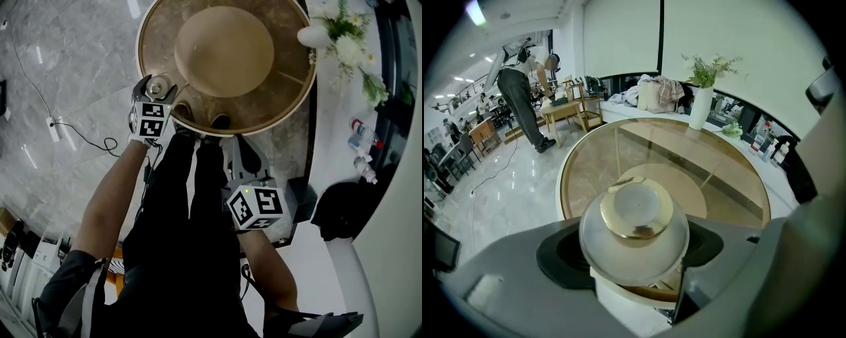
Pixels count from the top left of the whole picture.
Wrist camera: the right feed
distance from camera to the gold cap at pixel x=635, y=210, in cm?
7.0

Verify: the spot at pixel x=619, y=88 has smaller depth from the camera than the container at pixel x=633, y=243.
nope

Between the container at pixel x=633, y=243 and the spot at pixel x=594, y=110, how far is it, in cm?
188.5

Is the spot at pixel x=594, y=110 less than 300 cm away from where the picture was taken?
yep

